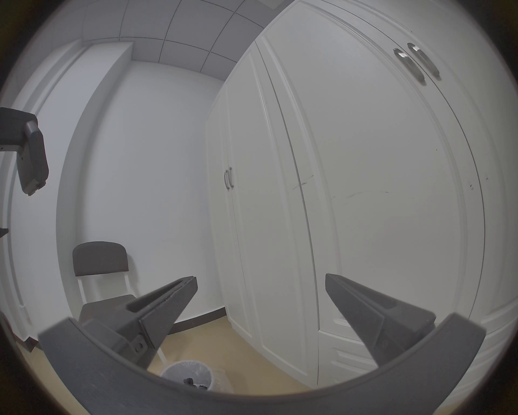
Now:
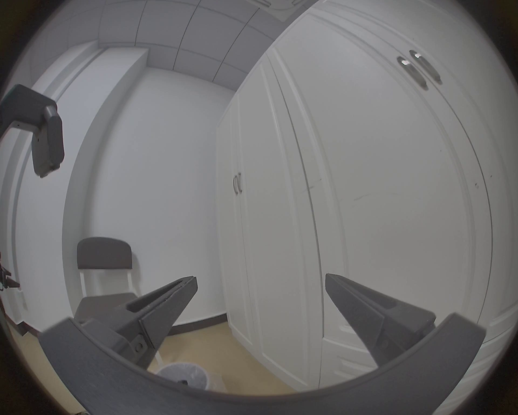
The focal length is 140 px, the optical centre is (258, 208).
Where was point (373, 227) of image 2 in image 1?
[366, 226]
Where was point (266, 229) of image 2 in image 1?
[259, 226]
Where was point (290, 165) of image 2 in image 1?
[282, 160]
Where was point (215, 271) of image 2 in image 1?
[212, 266]
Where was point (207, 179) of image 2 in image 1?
[197, 175]
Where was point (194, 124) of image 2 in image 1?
[182, 118]
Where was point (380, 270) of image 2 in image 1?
[373, 268]
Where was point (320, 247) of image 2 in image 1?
[313, 244]
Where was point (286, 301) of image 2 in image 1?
[282, 297]
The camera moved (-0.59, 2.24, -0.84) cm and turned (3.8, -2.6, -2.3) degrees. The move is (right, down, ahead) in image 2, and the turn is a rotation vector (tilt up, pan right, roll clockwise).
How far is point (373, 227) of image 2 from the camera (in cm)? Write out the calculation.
In image 1: (366, 226)
Lens distortion: too large to triangulate
Estimated depth: about 23.5 cm
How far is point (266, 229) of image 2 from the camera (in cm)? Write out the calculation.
In image 1: (259, 226)
Lens distortion: small
With the camera's turn undone = (259, 226) rotated by (-3.8, 2.6, 2.3) degrees = (264, 236)
Shift in y = 236 - 229 = 7 px, too small to triangulate
Estimated depth: about 53.0 cm
